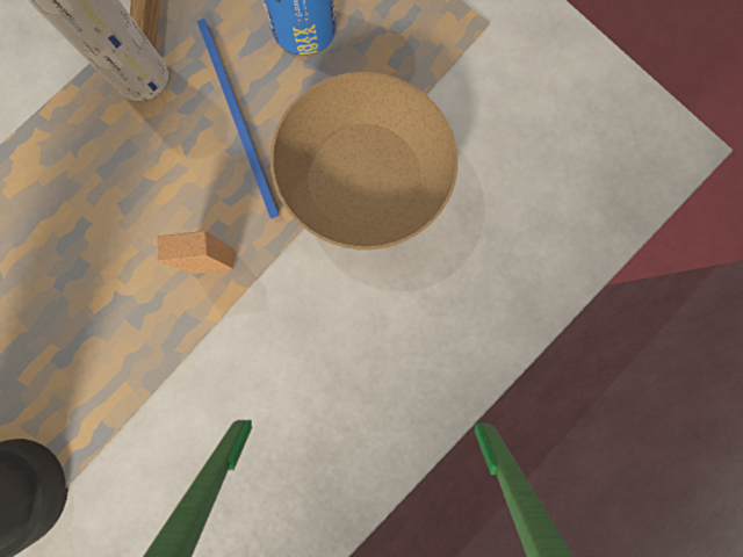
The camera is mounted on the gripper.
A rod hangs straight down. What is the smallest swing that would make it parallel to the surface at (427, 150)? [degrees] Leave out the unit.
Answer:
41
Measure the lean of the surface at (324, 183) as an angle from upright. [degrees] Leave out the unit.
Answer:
90
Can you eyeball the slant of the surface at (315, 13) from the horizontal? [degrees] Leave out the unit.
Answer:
90
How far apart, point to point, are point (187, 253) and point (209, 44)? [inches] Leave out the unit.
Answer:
9
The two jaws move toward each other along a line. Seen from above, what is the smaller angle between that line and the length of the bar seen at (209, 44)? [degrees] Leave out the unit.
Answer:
67
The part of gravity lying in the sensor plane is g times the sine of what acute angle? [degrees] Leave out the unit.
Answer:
8
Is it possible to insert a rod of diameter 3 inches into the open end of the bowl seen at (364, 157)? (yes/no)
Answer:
yes
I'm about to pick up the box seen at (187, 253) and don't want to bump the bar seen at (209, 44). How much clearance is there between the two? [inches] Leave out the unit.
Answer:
2
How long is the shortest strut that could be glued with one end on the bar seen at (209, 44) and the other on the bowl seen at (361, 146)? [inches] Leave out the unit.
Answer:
1
